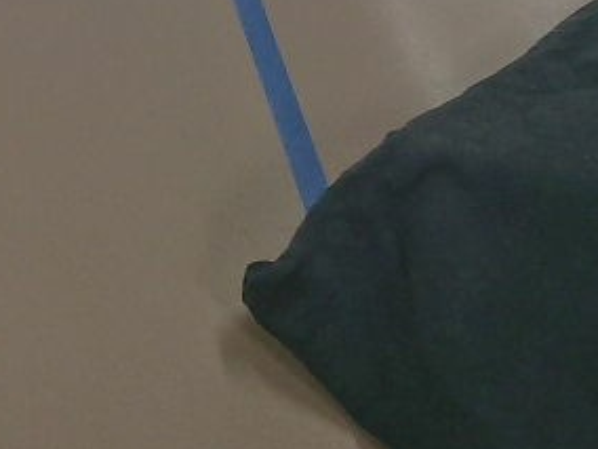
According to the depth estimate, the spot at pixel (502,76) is 338 mm from the camera.
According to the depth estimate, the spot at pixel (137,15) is 363 mm from the camera.
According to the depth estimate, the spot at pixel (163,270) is 317 mm from the camera.
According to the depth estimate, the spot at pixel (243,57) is 355 mm from the camera.
